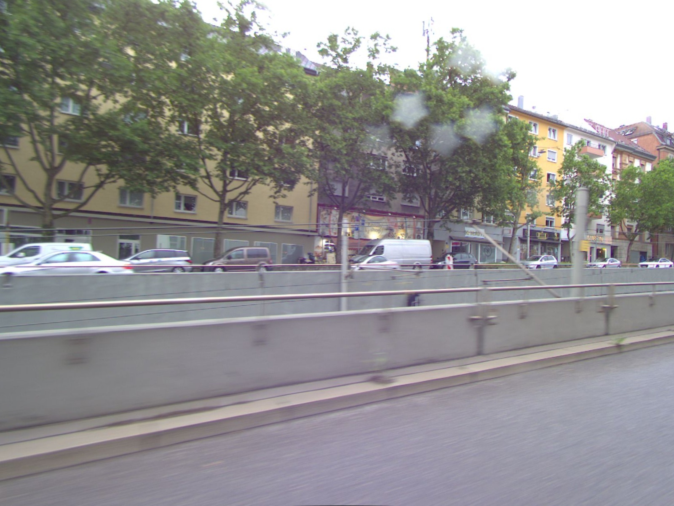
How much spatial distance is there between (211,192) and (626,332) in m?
30.6

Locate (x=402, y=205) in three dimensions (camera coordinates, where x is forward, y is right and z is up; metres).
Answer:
(42.26, 6.71, 4.70)

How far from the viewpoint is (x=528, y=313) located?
6451 mm

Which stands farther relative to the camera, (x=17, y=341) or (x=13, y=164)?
(x=13, y=164)

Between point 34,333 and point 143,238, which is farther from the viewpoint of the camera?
point 143,238

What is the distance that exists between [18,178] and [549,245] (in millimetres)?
56041

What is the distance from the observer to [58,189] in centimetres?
2902

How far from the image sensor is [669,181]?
4919 centimetres

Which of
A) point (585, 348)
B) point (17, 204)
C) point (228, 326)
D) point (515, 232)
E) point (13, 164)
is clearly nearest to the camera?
point (585, 348)

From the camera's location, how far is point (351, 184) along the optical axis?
39.4 meters

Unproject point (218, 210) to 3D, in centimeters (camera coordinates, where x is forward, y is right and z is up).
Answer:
(2830, -801, 275)

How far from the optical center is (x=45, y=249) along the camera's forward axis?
69.3 ft

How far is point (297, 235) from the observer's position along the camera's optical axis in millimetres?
36761

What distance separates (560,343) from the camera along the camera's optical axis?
6.47 metres

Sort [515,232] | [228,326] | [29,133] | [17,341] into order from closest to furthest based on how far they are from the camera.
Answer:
[17,341]
[228,326]
[29,133]
[515,232]

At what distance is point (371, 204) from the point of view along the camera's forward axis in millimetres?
40396

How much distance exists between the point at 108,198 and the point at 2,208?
7920 millimetres

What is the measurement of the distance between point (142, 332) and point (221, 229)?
73.7 feet

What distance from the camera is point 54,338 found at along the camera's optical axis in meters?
10.9

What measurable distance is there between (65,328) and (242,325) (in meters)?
4.71

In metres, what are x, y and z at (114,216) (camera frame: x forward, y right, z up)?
(29.82, -15.76, 2.52)

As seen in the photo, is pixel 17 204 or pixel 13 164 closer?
pixel 13 164

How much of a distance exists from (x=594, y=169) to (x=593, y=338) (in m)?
49.3
